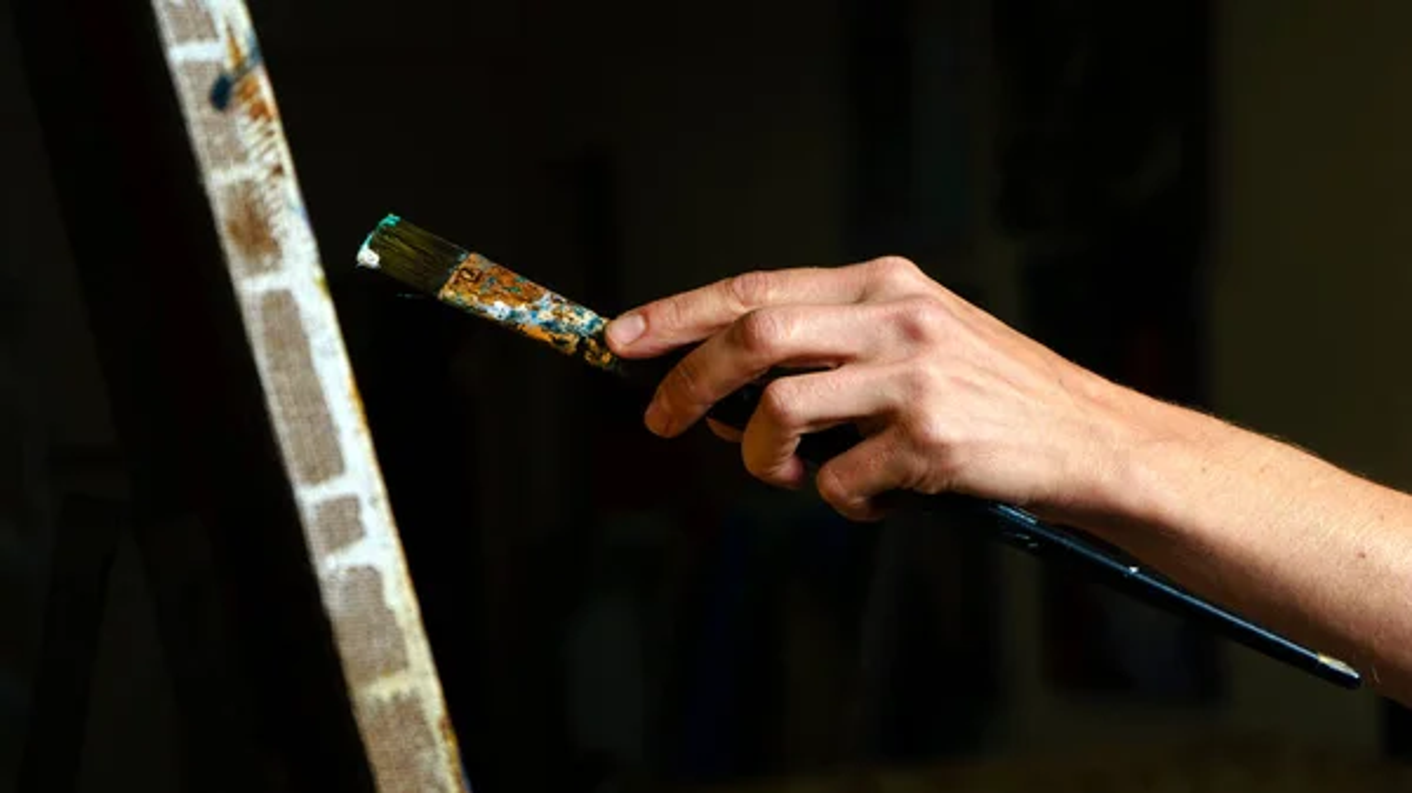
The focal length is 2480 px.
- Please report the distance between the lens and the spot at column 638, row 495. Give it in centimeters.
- 106.2 centimeters
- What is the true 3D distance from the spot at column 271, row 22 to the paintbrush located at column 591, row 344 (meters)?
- 0.235 meters
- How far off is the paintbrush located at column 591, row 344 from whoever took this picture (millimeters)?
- 764 millimeters
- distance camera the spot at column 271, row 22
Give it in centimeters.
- 92.0 centimeters
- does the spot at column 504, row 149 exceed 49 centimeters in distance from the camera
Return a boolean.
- true
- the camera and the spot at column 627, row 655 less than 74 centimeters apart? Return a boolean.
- false
